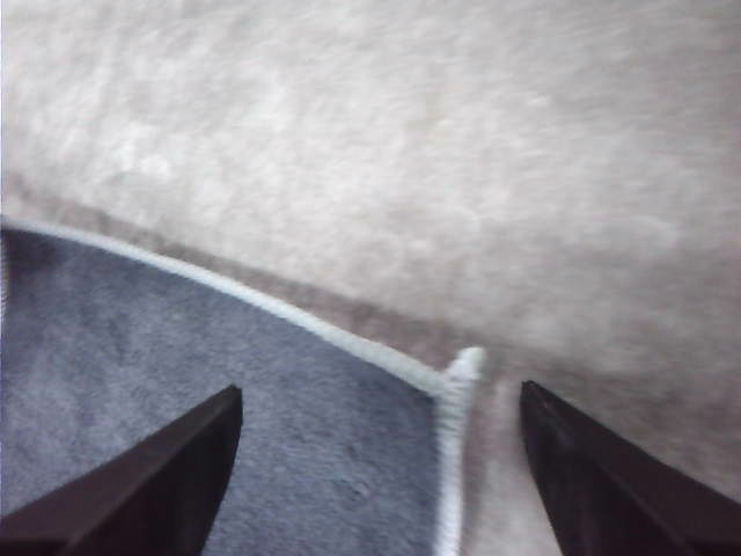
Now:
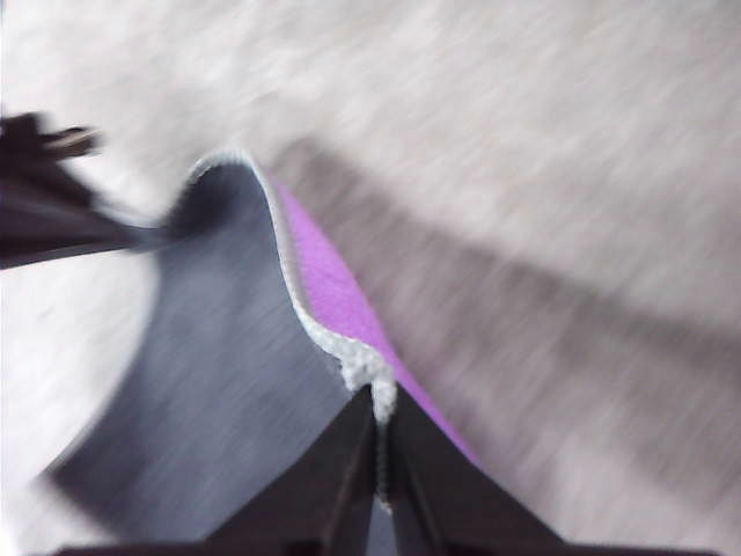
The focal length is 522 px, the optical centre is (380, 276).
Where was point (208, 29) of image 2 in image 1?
[57, 102]
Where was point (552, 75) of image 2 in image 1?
[406, 171]
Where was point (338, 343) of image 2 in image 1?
moved
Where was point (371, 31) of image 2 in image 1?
[224, 114]
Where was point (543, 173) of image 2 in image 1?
[402, 275]
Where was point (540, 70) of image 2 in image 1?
[393, 164]
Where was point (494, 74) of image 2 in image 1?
[349, 166]
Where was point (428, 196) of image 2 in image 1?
[287, 296]
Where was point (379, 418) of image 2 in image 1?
on the gripper
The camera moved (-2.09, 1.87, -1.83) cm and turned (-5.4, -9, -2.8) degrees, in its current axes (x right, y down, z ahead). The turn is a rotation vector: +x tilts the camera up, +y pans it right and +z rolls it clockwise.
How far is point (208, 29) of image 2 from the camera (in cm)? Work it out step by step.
Same point in image 1: (57, 102)
Lens distortion: small
With the camera's turn undone = (57, 102) rotated by (5.4, 9, 2.8) degrees = (161, 48)
Parallax in x = 161 − 208 = -47 px
Pixels from centre = 161 − 380 = -219 px
Depth = (focal length × move right − pixels from centre × move ahead) / parallax = (522 × (-2.09) − (-219) × (-1.83)) / (-47) = (-1090.98 − 400.77) / (-47) = -1491.75 / (-47) = 31.7 cm
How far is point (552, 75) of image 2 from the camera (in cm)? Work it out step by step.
Same point in image 1: (406, 171)
Lens distortion: small
With the camera's turn undone = (406, 171) rotated by (5.4, 9, 2.8) degrees = (498, 119)
Parallax in x = 498 − 552 = -54 px
Pixels from centre = 498 − 380 = 118 px
Depth = (focal length × move right − pixels from centre × move ahead) / parallax = (522 × (-2.09) − 118 × (-1.83)) / (-54) = (-1090.98 − (-215.94)) / (-54) = -875.04 / (-54) = 16.2 cm
